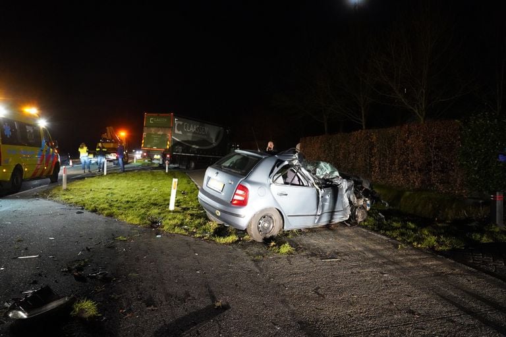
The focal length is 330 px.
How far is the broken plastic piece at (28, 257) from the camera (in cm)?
454.3
